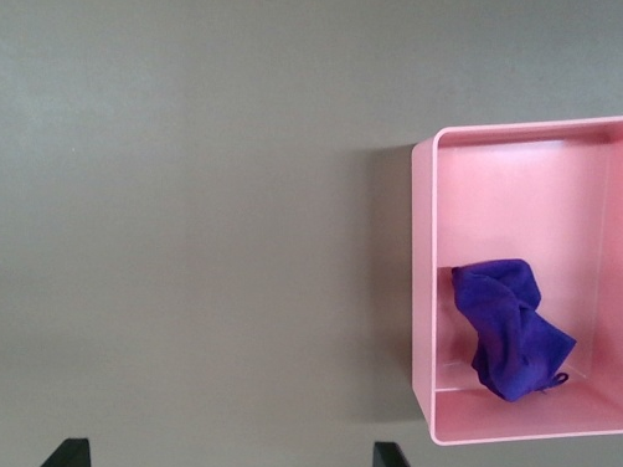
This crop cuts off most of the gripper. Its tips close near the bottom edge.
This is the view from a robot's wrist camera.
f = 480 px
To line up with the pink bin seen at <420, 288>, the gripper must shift right.
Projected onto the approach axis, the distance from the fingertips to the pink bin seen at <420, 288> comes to 36.2 centimeters.
